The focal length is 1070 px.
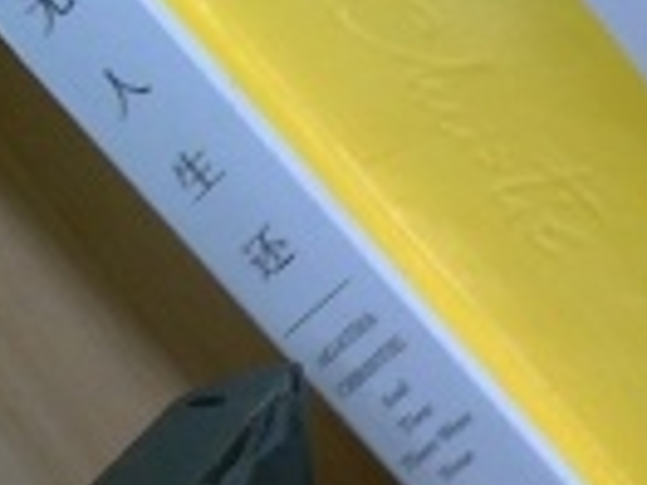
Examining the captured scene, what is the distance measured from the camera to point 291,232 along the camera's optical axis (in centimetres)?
12.7

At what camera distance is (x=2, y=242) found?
18.7 cm

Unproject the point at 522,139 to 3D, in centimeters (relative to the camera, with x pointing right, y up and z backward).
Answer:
(2.9, 1.5, -15.2)

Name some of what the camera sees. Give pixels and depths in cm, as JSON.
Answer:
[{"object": "book", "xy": [571, 203], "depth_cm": 15.0}]

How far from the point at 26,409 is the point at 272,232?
6.1cm

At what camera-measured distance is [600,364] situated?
5.70 inches

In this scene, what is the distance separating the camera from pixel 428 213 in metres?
0.152

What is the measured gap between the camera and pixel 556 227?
0.491 feet

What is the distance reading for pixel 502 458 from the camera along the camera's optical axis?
0.120 m

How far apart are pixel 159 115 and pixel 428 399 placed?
0.045 meters

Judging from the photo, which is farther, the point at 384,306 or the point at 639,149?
the point at 639,149

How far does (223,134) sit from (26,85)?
90mm

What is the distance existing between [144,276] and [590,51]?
0.082 meters

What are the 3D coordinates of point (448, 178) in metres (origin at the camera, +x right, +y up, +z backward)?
(0.018, 0.009, -0.152)

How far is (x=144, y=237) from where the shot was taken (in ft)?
0.632

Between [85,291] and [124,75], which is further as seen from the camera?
[85,291]

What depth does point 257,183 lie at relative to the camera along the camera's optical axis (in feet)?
0.420

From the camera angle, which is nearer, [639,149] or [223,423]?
[223,423]
